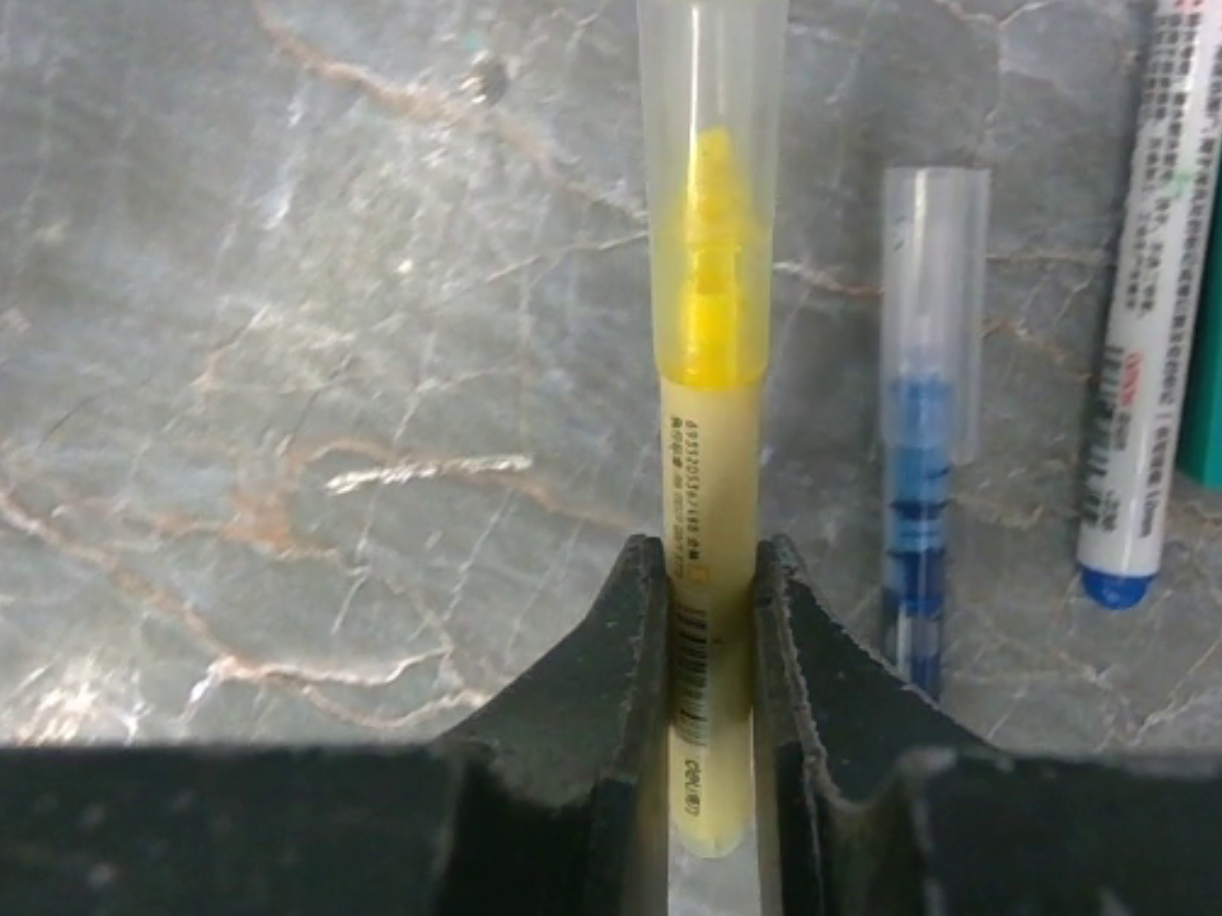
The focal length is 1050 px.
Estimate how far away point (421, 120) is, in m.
0.15
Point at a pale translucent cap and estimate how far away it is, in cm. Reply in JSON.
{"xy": [936, 198], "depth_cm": 14.5}
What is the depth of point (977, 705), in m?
0.17
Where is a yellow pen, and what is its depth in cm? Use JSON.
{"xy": [708, 15], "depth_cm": 10.2}
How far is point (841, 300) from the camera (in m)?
0.16
